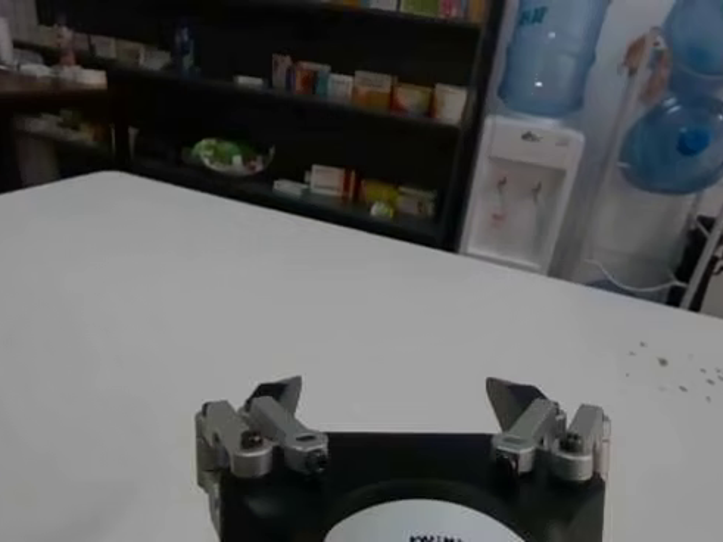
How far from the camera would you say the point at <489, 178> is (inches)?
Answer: 60.2in
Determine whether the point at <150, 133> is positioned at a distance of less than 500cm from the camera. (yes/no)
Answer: Yes
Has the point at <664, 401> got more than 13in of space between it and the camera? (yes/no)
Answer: Yes
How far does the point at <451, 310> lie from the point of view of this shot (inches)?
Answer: 20.9in
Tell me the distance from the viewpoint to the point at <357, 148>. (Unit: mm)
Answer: 2010mm
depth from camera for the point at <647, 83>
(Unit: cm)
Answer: 137.0cm
